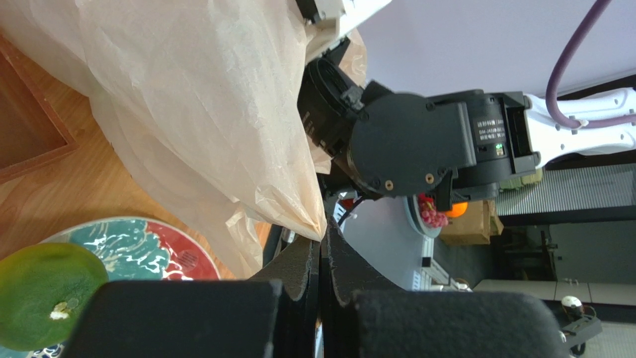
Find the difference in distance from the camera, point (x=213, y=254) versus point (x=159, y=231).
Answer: Looks like 0.071 m.
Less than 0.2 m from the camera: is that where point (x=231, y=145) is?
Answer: Yes.
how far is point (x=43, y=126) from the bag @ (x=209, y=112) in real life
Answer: Somewhere around 0.230 m.
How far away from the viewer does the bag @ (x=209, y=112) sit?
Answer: It's about 0.127 m away.
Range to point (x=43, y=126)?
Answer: Somewhere near 0.263 m.
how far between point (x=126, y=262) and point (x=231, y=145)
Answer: About 0.257 m apart.
